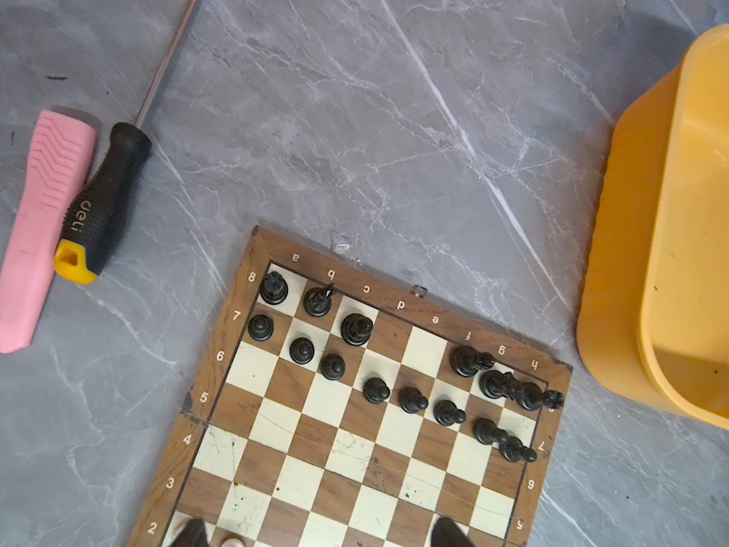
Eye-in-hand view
<question>Suppose the right side of the image were blacked out. Would the pink bar be hidden?</question>
<answer>No.</answer>
<question>Is the gripper's left side, from the camera's view, the side facing the pink bar?</question>
<answer>Yes.</answer>
